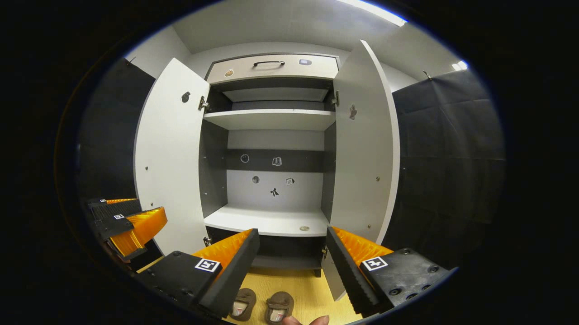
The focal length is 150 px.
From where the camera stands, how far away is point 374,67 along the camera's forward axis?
0.17 metres

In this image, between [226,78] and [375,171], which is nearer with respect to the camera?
[375,171]

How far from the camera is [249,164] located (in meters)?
0.73

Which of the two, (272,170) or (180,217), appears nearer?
(180,217)

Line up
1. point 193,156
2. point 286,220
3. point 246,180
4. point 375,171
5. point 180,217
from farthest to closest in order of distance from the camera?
1. point 246,180
2. point 286,220
3. point 193,156
4. point 180,217
5. point 375,171

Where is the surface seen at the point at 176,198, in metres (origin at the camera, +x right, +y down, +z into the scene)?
(-0.312, 0.102, 0.298)

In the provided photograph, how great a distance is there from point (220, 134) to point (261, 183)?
34.6 cm

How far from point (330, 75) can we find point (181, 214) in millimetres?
707

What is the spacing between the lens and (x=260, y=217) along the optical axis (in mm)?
571

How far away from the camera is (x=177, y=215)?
0.29 m

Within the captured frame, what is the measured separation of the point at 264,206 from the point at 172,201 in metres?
0.51

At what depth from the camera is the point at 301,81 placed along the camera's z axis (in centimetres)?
45.6

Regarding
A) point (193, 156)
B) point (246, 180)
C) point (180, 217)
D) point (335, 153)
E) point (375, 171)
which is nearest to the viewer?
point (375, 171)

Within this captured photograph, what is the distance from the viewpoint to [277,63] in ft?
1.33

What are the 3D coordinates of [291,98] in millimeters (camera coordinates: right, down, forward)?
(5, -386, 654)

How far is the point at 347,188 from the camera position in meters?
0.34

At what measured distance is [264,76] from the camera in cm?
40.9

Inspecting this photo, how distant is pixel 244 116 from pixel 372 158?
0.44m

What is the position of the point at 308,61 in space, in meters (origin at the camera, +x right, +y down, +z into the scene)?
(0.067, -0.449, 0.410)

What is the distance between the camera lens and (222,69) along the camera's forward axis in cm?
39.1

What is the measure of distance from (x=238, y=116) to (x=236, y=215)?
0.46 metres

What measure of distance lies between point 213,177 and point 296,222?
41.7 centimetres
